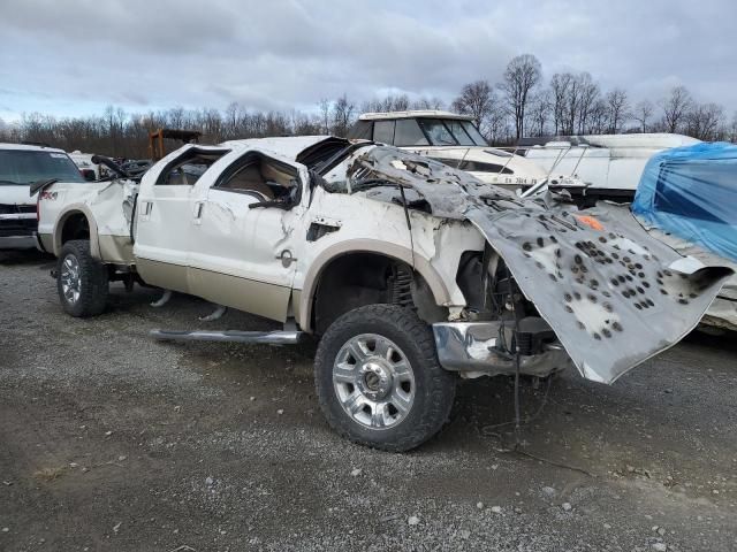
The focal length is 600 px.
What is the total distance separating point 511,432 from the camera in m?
3.92

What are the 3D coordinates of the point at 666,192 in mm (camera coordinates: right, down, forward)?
(2978, -835, 6043)

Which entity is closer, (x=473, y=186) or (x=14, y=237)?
(x=473, y=186)

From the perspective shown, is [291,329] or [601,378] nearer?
[601,378]

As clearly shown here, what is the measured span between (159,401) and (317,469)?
153 centimetres

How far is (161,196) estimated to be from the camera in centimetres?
539

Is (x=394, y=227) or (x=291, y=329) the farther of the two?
(x=291, y=329)

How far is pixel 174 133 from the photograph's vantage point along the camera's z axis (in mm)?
14102

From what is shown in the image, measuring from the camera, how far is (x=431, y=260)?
3.47m

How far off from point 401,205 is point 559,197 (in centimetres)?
193

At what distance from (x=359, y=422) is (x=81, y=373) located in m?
2.58

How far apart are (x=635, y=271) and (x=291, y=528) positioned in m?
2.46

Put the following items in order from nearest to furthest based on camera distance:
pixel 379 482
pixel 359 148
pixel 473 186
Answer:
1. pixel 379 482
2. pixel 473 186
3. pixel 359 148

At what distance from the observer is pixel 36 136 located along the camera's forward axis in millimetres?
72938

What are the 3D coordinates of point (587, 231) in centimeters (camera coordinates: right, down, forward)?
(142, -29, 391)

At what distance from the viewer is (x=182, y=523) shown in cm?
289

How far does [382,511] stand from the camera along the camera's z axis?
9.93 ft

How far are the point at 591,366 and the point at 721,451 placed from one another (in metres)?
1.65

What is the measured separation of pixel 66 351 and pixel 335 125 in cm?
5377

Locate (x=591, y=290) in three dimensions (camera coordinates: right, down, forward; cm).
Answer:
(120, 8, 326)

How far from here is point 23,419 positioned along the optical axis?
4.00 metres

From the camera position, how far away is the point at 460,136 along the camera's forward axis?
10.8 metres

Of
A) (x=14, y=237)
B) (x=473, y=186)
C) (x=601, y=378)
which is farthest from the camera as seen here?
(x=14, y=237)
